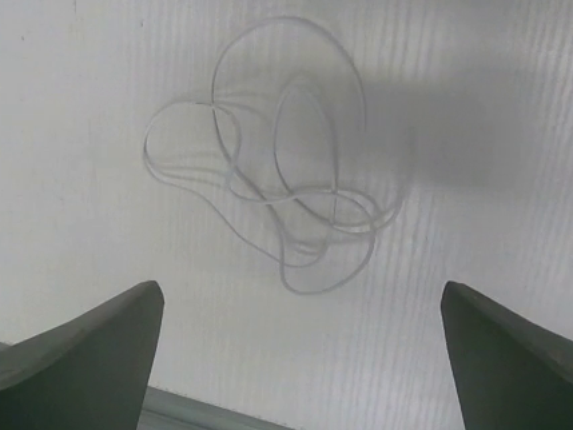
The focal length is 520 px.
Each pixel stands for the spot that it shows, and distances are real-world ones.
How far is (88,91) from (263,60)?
0.09 meters

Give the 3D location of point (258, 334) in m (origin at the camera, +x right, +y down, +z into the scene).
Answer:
(-0.013, 0.059, 0.266)

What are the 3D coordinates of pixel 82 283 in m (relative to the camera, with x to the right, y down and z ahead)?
(-0.110, 0.037, 0.291)

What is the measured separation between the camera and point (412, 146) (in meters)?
0.21

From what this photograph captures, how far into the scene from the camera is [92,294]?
292 millimetres

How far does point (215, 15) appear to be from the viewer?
224mm

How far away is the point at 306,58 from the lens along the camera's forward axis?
8.54 inches

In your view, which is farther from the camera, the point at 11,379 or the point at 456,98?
the point at 456,98

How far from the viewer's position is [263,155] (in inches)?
9.24

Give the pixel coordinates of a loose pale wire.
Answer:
(290, 195)

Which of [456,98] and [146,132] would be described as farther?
[146,132]

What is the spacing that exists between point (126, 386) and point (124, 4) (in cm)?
17.5

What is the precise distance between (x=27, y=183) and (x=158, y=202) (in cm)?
7.6

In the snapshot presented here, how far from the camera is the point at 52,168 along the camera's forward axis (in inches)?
10.74

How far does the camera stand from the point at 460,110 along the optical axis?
0.20 meters

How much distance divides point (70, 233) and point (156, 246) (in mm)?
51

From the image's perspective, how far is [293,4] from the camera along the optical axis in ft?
0.70

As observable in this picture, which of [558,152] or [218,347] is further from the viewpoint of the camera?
[218,347]
